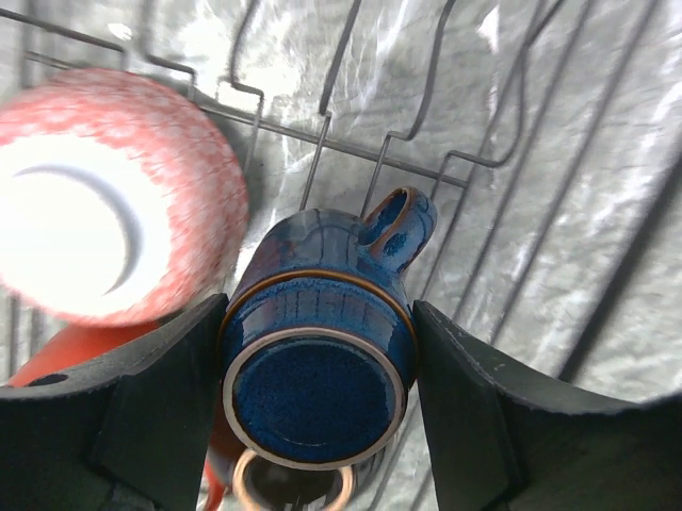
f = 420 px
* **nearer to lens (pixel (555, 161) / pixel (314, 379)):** pixel (314, 379)
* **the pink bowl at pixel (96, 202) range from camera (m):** 0.141
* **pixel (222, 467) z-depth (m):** 0.202
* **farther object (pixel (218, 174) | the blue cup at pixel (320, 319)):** pixel (218, 174)
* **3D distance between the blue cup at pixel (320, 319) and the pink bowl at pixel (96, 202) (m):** 0.092
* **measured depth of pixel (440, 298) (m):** 0.251
